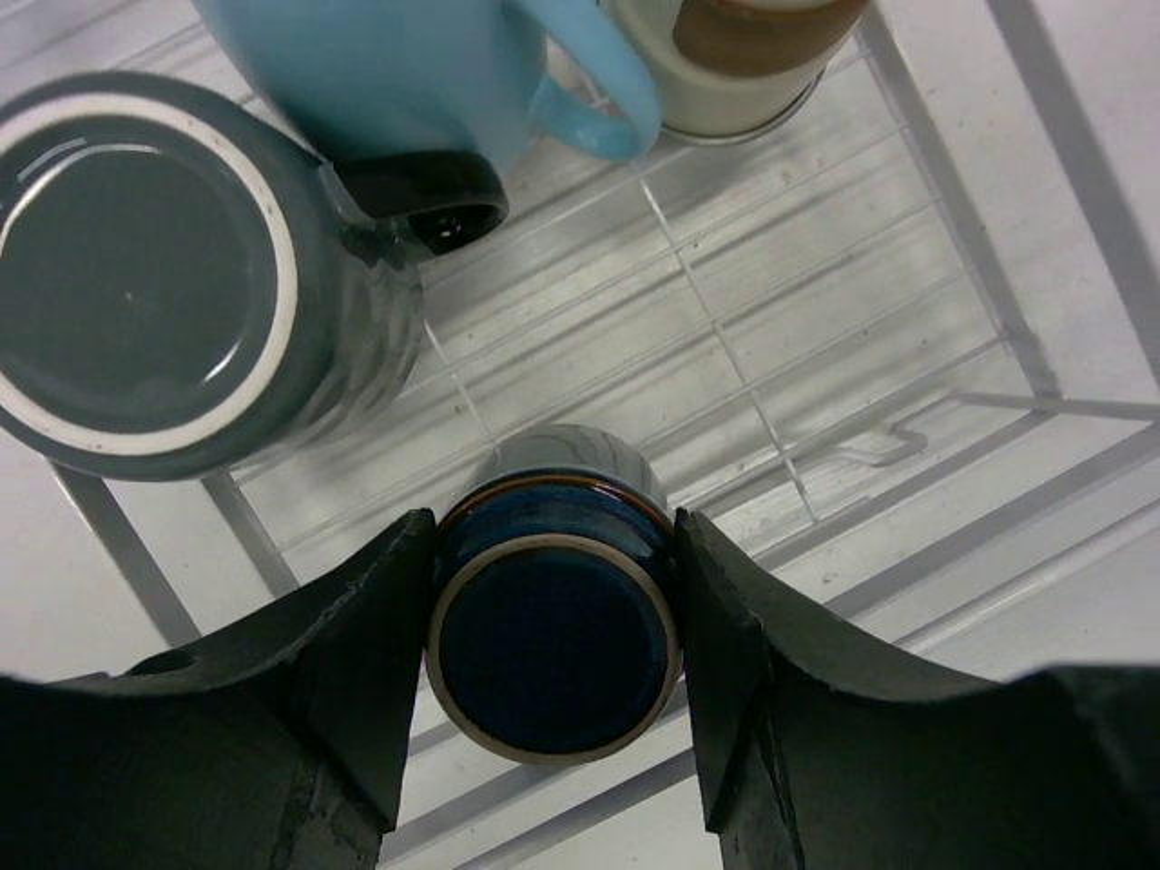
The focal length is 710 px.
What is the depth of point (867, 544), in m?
0.29
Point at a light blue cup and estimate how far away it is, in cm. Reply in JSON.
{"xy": [372, 77], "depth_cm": 14.1}
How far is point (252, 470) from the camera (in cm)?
27.4
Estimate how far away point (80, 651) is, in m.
0.28
